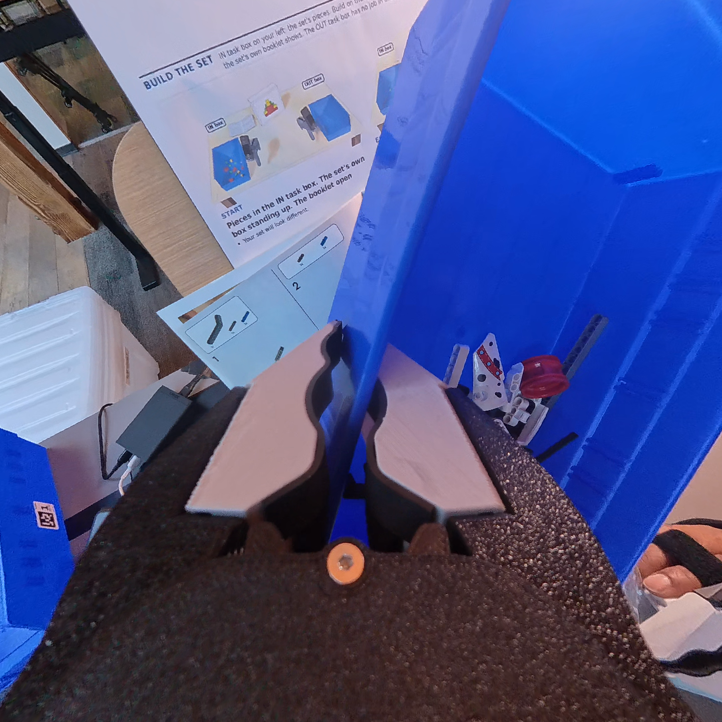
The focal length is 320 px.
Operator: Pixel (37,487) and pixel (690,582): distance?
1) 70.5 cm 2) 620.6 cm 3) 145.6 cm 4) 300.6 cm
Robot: 1)
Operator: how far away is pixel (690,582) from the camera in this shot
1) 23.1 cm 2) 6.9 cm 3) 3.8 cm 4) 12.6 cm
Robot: 1)
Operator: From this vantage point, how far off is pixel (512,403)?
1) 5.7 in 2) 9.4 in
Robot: 2)
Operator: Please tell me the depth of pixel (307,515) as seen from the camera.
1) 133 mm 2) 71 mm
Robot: 2)
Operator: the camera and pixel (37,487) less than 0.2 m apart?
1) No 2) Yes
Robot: 1)
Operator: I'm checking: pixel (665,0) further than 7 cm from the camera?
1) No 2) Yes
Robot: 2)
